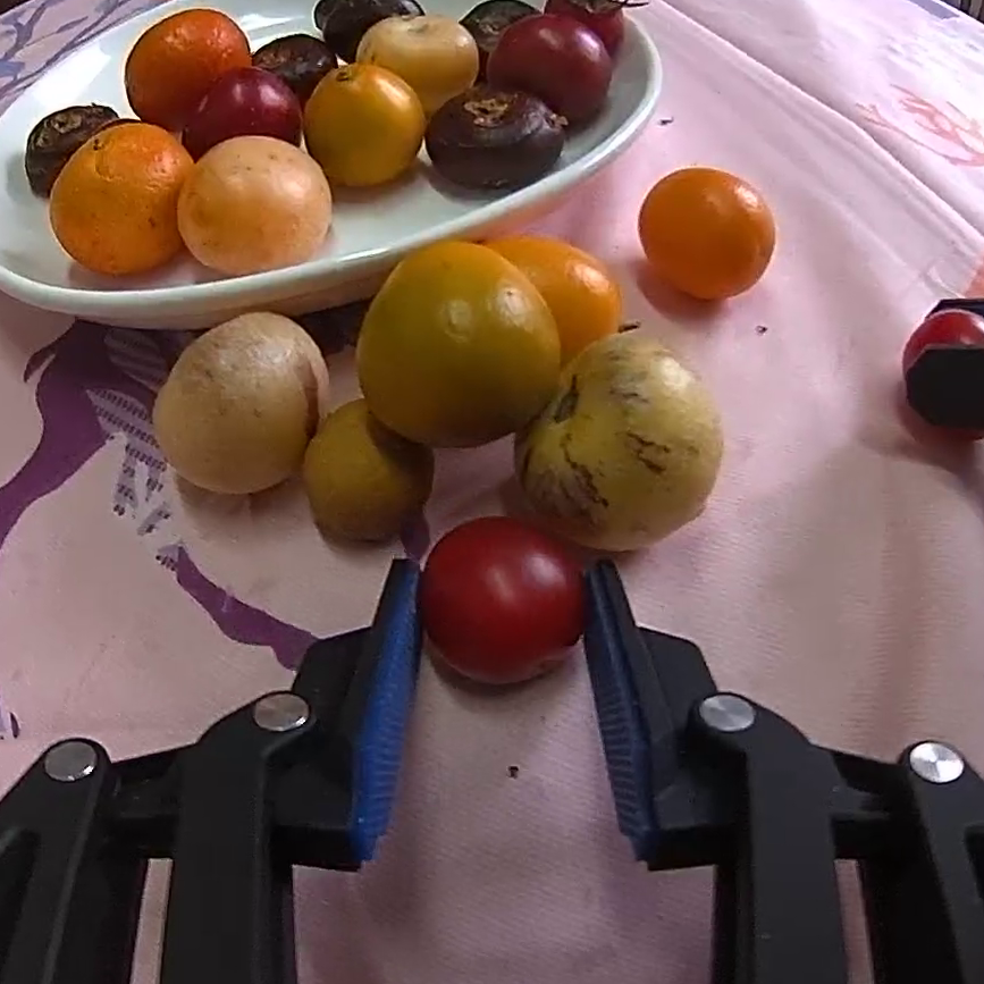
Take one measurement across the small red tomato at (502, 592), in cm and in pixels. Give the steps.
True size ≈ 2.9 cm
Edge pixels: (502, 516), (502, 686)
Size in pixels = 686 - 516 = 170 px
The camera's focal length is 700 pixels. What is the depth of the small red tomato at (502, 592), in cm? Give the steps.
Distance from the camera = focal length · true size / size in pixels = 700 · 2.9 / 170 = 11.9 cm
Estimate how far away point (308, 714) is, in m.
0.076
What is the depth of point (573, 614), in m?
0.114
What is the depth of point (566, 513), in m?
0.122
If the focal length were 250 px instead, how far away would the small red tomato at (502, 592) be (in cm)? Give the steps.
Distance from the camera = focal length · true size / size in pixels = 250 · 2.9 / 170 = 4.3 cm
